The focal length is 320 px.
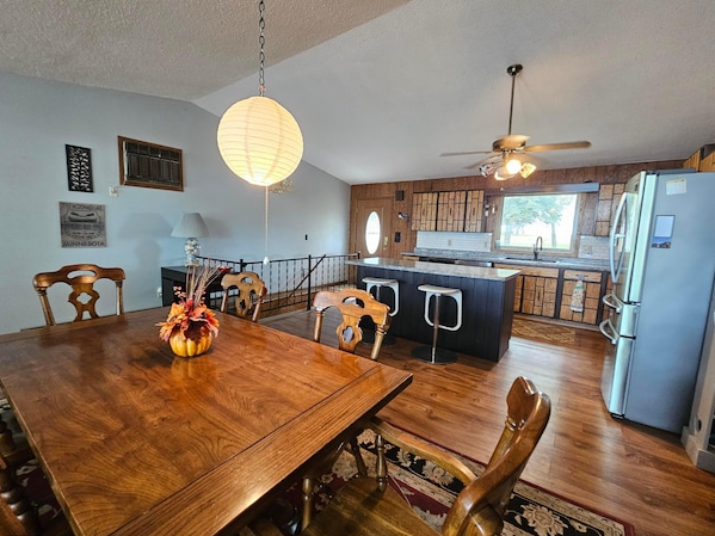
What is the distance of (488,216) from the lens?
18.9ft

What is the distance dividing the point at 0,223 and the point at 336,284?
208 inches

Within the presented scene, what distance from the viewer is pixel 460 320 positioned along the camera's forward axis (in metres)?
3.19

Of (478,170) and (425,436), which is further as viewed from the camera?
(478,170)

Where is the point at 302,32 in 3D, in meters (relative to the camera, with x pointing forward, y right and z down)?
(2.74, -0.48, -2.02)

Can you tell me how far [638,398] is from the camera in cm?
226

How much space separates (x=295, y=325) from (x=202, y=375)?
2.99 metres

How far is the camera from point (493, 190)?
5.59m

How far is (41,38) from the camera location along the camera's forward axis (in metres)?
2.47

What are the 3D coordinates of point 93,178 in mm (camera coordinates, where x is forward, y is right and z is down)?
(3756, -3171, -1073)

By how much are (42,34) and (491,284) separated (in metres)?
4.37

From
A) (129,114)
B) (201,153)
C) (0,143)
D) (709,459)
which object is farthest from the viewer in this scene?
(201,153)

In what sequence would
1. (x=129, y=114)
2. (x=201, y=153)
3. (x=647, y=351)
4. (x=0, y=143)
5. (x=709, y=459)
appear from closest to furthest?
1. (x=709, y=459)
2. (x=647, y=351)
3. (x=0, y=143)
4. (x=129, y=114)
5. (x=201, y=153)

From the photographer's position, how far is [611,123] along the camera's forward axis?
362 cm

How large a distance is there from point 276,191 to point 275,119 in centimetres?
429

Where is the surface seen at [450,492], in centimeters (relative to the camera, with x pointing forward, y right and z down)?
(164, 48, 115)

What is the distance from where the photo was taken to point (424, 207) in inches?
250

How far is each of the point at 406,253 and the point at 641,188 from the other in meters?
4.46

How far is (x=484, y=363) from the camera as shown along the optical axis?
128 inches

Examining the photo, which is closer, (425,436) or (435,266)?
(425,436)

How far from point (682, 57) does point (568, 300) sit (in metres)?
3.00

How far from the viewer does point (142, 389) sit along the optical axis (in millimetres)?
1144

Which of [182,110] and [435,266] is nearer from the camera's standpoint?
[435,266]
